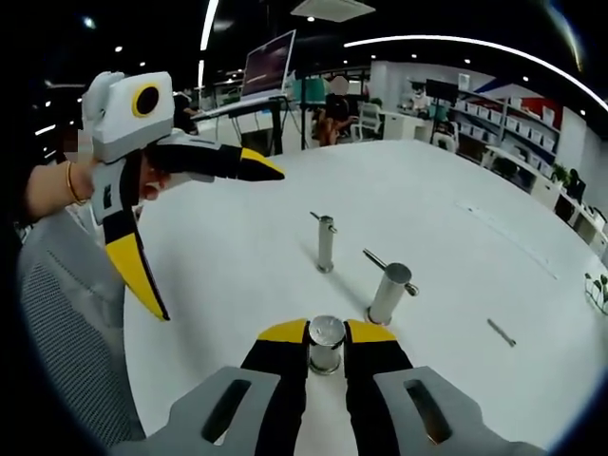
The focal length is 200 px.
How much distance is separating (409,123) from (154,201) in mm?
3709

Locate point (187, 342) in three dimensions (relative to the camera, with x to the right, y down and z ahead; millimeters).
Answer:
(-119, 102, 136)

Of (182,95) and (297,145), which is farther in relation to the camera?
(182,95)

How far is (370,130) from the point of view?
3305 mm

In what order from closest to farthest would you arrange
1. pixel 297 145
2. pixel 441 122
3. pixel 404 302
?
pixel 404 302 < pixel 297 145 < pixel 441 122

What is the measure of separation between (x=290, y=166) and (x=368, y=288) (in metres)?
0.374

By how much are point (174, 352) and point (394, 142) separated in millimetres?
950

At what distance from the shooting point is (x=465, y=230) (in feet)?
0.907

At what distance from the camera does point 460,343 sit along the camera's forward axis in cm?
13.3

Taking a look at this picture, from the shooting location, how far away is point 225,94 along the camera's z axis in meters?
3.616

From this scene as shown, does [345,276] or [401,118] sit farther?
[401,118]

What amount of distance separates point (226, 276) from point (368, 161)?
46.7 centimetres

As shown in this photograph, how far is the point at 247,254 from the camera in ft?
0.767

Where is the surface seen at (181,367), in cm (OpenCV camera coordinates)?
(-11.8, 11.8, 11.5)

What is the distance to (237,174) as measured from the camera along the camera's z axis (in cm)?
17.5

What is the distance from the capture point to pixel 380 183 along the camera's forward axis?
402 mm

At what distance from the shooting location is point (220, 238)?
255mm
